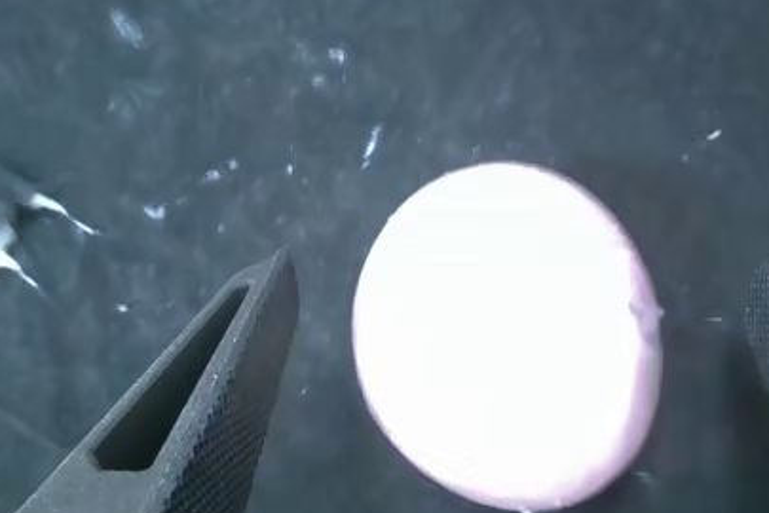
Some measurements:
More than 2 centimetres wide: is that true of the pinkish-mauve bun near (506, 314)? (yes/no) yes
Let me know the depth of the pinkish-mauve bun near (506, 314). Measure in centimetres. The camera is 11 centimetres from the pinkish-mauve bun near (506, 314).
